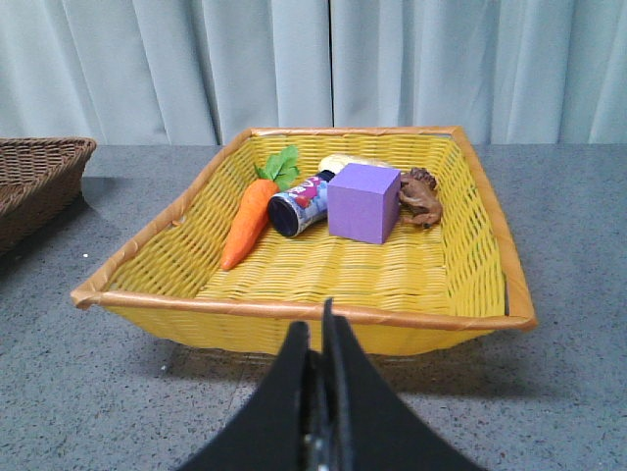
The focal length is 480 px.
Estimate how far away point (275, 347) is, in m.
0.335
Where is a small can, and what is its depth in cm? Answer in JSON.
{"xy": [295, 208], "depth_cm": 48.8}
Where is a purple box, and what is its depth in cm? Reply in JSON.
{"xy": [362, 193], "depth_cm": 46.7}
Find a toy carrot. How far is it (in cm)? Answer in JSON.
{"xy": [279, 172], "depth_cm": 57.6}
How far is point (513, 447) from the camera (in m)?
0.295
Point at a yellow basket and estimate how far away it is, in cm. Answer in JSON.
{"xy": [441, 287], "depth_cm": 41.7}
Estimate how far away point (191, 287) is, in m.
0.417
